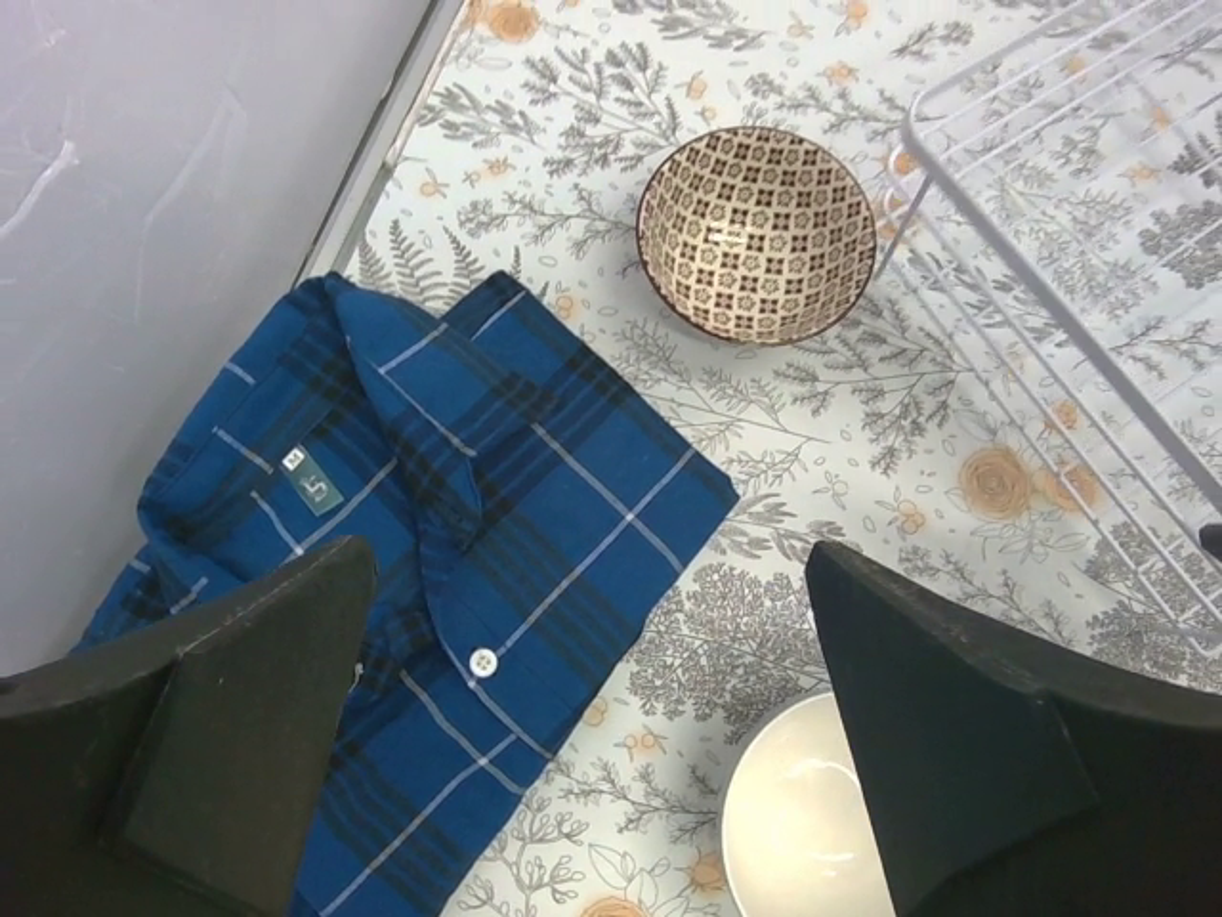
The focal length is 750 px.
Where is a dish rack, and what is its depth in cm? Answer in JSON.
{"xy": [1054, 201], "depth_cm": 43.6}
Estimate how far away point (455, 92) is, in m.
0.446
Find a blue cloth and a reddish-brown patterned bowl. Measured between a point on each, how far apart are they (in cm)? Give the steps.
Blue cloth: pixel (527, 505), depth ~ 36.3 cm
Reddish-brown patterned bowl: pixel (757, 243), depth ~ 41.4 cm
Gap in the image plane ~ 18.7 cm
Depth gap = 41.4 - 36.3 = 5.1 cm
Total distance = sqrt(gap in the image plane**2 + depth gap**2) = sqrt(18.7**2 + 5.1**2) = 19.4 cm
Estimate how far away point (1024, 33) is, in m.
0.460
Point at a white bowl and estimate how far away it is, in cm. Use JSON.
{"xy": [799, 851], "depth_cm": 36.1}
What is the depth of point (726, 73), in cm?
45.2
